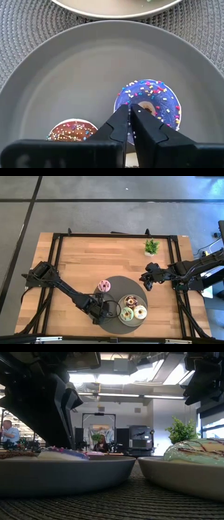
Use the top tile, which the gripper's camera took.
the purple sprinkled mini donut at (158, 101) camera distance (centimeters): 11
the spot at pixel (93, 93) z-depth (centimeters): 14
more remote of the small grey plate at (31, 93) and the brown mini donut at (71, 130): small grey plate
